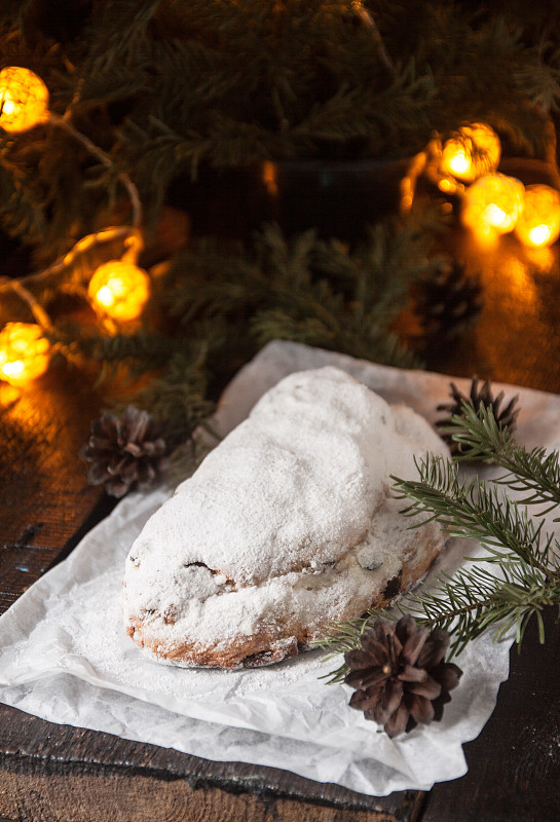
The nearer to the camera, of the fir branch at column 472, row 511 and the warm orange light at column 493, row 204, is the fir branch.
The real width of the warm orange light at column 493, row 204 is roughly 4.7cm.
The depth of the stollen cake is 62.0cm.
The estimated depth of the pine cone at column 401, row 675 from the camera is 56.1cm.
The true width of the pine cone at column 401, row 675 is 5.4cm.
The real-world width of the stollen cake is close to 11.3cm.
